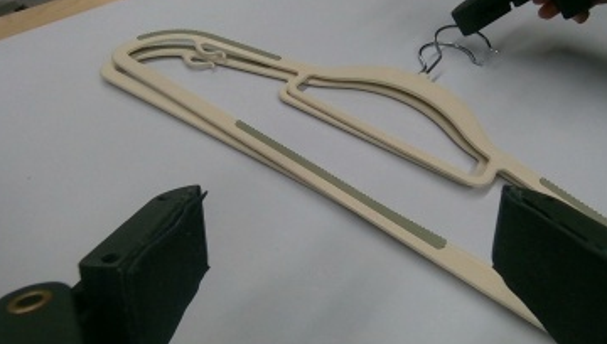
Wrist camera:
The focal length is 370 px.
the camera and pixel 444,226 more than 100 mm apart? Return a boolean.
True
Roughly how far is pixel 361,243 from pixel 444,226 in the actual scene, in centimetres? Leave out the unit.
4.9
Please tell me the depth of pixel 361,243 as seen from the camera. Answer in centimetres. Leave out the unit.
19.6
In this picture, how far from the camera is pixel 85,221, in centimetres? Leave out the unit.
20.6
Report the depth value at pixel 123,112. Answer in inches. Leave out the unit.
10.5
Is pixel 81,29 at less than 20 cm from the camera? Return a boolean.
False
